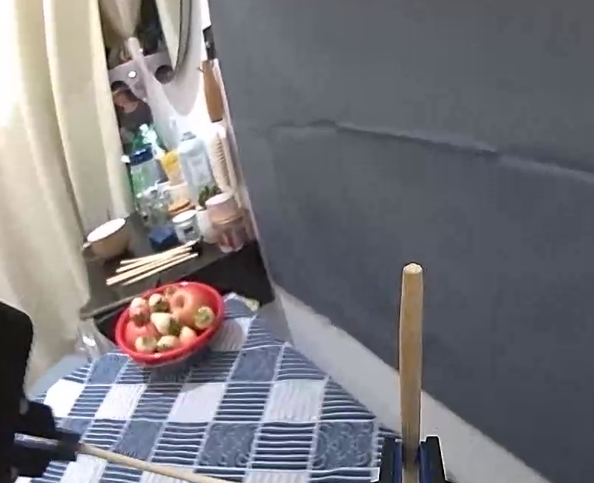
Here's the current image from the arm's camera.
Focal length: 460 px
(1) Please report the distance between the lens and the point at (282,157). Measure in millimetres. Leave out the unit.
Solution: 633
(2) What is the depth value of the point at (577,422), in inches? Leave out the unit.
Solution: 11.5
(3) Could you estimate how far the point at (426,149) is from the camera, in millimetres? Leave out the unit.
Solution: 360
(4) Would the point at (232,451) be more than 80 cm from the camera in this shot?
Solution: No.
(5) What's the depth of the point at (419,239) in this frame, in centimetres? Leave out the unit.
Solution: 41.4
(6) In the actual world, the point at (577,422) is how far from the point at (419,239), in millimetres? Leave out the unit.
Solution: 215
